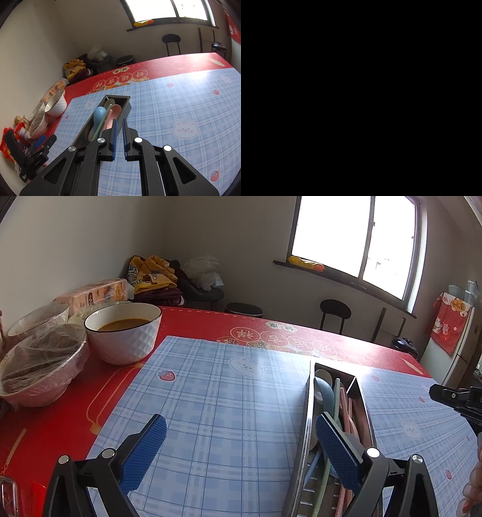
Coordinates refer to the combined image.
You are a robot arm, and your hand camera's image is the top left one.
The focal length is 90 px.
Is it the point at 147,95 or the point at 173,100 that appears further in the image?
the point at 147,95

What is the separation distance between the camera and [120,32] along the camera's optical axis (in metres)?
0.936

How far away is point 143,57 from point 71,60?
904mm

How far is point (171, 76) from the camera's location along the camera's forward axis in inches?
12.44

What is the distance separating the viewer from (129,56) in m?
1.064

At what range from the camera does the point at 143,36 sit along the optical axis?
927 mm

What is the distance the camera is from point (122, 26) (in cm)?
87.4

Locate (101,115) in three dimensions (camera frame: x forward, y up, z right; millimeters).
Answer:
(255, -42, -49)

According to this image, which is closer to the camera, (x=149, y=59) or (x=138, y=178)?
(x=138, y=178)

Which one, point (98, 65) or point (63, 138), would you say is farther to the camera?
point (98, 65)

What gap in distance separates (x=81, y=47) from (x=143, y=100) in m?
1.278

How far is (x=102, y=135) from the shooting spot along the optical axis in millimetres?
88

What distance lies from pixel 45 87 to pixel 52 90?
0.154 meters

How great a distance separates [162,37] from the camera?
34.42 inches

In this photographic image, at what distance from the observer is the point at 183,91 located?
0.799 ft

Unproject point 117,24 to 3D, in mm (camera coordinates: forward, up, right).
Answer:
(863, 930, -14)

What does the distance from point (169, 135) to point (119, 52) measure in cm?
118.6
